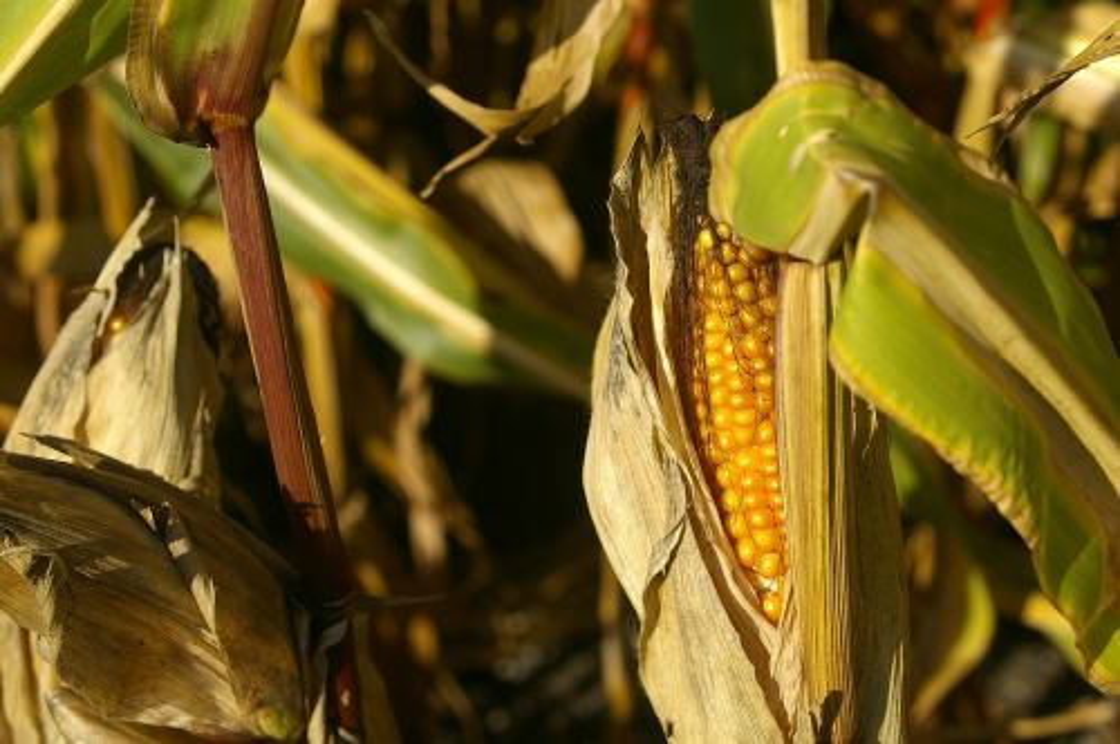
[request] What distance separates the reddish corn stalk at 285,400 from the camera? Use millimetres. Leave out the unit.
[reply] 794
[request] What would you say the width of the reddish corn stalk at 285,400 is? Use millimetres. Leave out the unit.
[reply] 15
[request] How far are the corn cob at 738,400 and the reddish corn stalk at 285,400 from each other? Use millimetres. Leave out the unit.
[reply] 152
